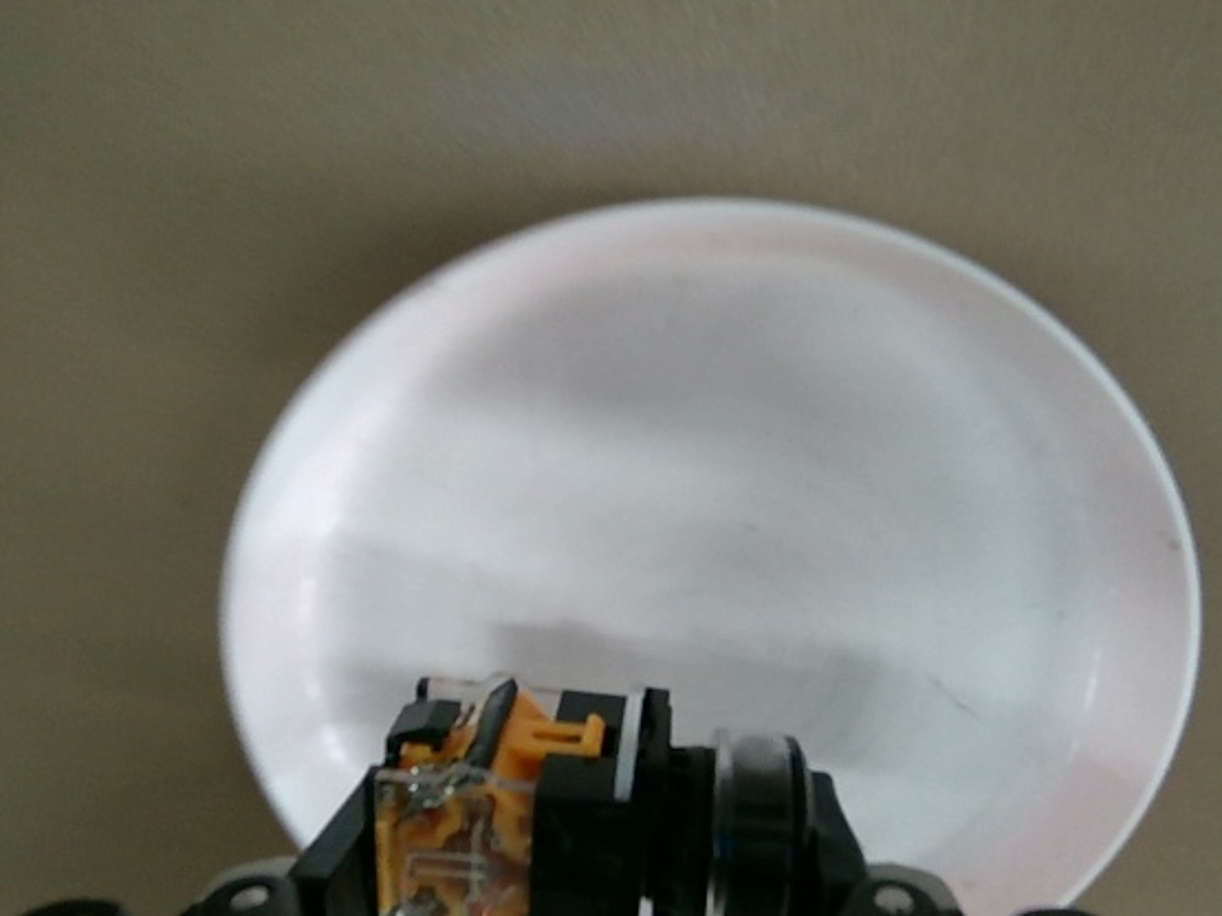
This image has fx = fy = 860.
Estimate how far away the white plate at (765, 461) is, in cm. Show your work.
Physical size ~ 17.0 cm
Edges: (250, 486), (1198, 604)
Size in the image = sqrt((1198 - 250)**2 + (604 - 486)**2) = 955 px
Distance = focal length * physical size / size in the image = 860 * 17.0 / 955 = 15.3 cm
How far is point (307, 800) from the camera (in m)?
0.176
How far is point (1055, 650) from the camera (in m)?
0.174
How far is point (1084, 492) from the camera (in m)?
0.158
